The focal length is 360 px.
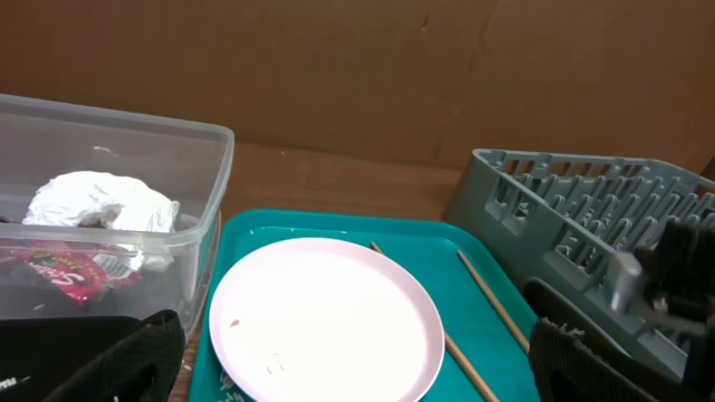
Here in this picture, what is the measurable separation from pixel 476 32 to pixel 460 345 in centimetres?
47.2

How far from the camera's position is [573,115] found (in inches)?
26.53

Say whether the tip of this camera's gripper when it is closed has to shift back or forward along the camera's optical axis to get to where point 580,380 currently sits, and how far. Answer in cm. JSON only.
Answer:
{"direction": "back", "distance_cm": 2.0}

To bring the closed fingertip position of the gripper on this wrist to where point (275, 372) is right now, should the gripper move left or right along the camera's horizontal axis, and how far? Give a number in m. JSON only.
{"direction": "left", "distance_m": 0.058}

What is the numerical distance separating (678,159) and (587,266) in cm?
65.9

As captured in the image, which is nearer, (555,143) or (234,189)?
(234,189)

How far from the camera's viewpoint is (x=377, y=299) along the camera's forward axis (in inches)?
13.22

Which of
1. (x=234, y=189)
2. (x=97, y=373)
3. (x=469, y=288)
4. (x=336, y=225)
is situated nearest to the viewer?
(x=97, y=373)

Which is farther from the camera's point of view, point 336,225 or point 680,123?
point 680,123

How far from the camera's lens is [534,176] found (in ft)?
1.79

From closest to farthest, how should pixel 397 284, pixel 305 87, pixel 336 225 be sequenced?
1. pixel 397 284
2. pixel 336 225
3. pixel 305 87

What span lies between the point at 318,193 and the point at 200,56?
0.26 meters

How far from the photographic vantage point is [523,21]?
56.8 centimetres

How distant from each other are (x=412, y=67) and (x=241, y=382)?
1.638 ft

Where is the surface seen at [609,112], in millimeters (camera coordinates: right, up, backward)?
(477, 172, -684)

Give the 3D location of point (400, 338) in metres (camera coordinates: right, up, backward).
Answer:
(0.035, -0.115, -0.305)

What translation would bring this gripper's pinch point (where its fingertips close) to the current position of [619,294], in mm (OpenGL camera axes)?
(133, -13, -87)

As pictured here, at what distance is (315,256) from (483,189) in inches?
9.19

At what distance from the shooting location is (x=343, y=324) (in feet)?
1.00

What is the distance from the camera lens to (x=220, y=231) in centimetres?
37.4

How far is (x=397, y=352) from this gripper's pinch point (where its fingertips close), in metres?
0.22

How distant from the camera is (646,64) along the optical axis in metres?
0.64

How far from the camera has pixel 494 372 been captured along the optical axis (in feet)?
0.98

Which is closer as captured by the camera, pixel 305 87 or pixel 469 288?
pixel 469 288

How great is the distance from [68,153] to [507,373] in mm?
441

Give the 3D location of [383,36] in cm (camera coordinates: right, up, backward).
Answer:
(3.7, 24.9, -54.2)

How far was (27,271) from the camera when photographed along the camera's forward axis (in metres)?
0.21
